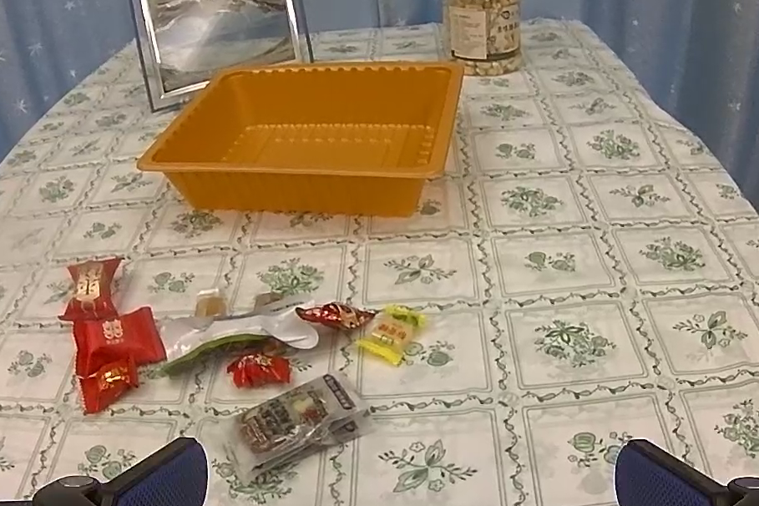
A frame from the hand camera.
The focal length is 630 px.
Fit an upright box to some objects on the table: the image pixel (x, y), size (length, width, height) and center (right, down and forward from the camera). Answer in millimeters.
- clear plastic snack package: [326, 411], [97, 51, 20], [-56, 104, 349] mm
- red snack packet: [100, 389], [45, 26, 17], [-185, 89, 390] mm
- red snack packet: [338, 316], [47, 15, 25], [-26, 46, 415] mm
- clear plastic snack package: [184, 340], [111, 68, 23], [-101, 50, 422] mm

